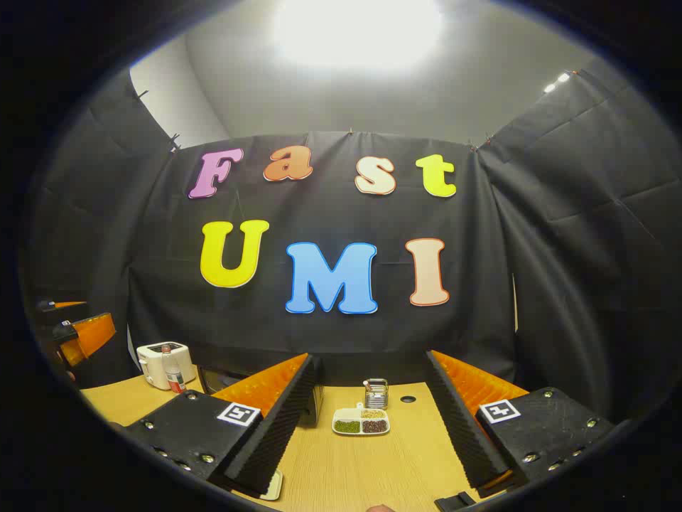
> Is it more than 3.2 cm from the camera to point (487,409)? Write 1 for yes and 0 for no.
1
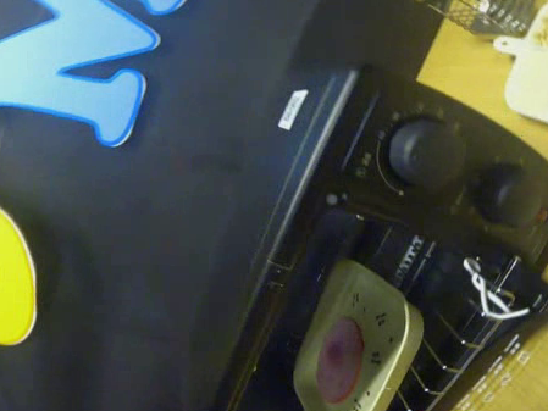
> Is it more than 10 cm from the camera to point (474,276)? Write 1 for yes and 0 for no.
1
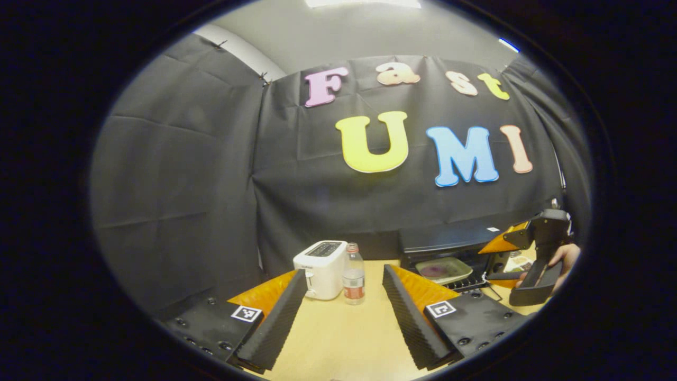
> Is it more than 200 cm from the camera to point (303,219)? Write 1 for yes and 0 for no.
0
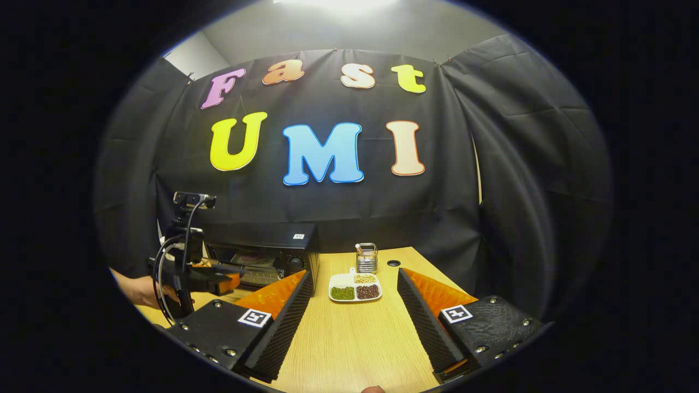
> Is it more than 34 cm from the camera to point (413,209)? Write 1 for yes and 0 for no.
1
